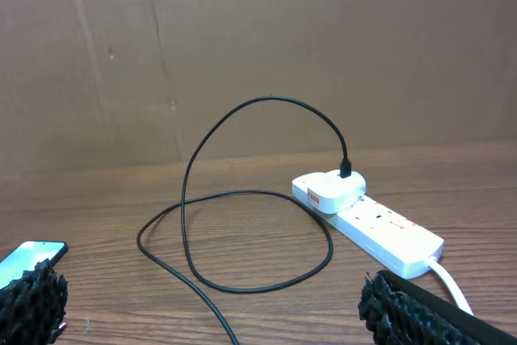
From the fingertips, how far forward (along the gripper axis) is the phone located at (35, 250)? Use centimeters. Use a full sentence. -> Only counting the approach direction, the phone located at (35, 250) is forward of the fingertip plane by 26.3 centimeters.
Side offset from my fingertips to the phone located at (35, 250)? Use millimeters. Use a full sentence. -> I need to move sideways to line up with the phone located at (35, 250), and the move is 254 millimeters to the left.
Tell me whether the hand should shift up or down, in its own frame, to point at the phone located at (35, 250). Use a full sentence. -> For pointing at the phone located at (35, 250), the required vertical shift in the tool frame is down.
